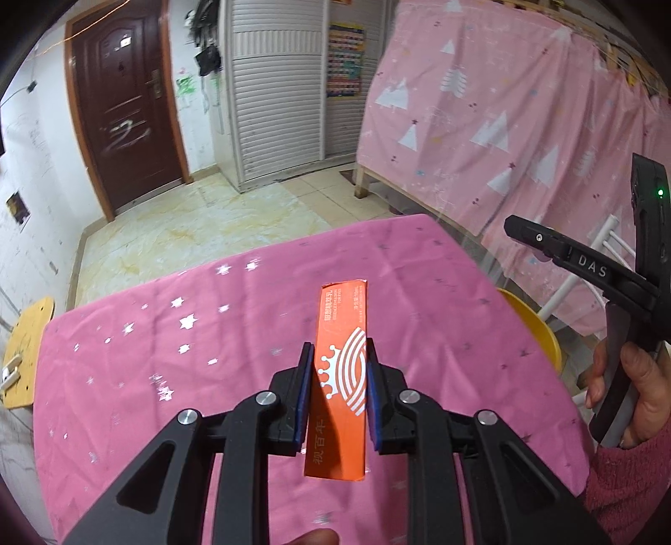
what depth is the orange carton at column 342, row 377 at
Report lengths in cm.
Roughly 9.9 cm.
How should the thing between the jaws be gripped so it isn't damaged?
Gently, without crushing it
Give me the depth of the surface at column 427, row 120. Report lengths in cm.
About 109.3 cm.
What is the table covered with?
A pink cloth with silvery stars
How far into the scene is the desk at column 167, row 335, counting from the camera in cm?
I'd estimate 19.9 cm.
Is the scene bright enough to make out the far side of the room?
Yes, the room is well lit and the door at the back is clearly visible.
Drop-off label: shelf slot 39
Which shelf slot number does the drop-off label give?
The label gives shelf slot 39.
